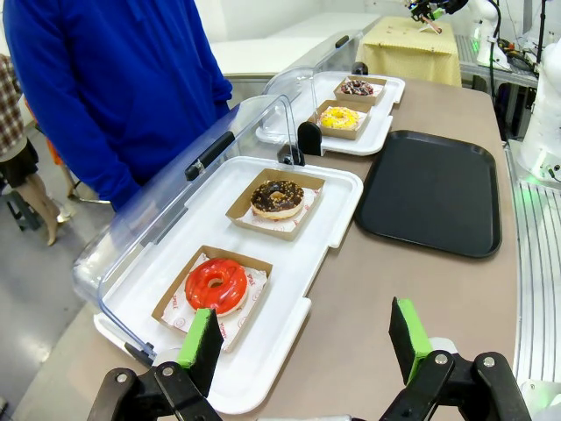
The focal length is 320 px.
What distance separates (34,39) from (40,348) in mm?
1913

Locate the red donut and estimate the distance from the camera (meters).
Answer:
(215, 284), 0.439 meters

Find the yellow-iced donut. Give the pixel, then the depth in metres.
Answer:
[339, 118], 0.738 metres

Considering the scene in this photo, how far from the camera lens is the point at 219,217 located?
0.584 meters

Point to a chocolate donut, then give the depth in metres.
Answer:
(278, 197), 0.562 metres

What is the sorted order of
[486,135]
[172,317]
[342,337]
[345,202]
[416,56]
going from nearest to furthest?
[342,337], [172,317], [345,202], [486,135], [416,56]

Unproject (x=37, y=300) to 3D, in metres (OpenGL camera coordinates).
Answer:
(-1.721, -0.603, -1.726)

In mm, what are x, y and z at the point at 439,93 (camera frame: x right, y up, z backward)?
(503, 384, -867)

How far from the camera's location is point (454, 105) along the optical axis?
0.799 m

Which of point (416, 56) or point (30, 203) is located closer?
point (416, 56)

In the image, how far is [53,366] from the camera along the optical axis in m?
1.320

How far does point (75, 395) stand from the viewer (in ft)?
3.924

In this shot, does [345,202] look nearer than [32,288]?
Yes

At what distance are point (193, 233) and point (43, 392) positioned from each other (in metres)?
1.611

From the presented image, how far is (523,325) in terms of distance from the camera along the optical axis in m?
0.421

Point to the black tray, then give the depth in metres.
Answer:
(436, 189), 0.563 metres

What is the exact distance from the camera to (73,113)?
47.1 cm

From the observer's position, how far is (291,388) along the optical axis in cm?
35.2

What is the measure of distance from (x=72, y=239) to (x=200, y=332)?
2566 mm

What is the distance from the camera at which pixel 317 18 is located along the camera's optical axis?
2.008 metres

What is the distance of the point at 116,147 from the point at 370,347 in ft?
2.008
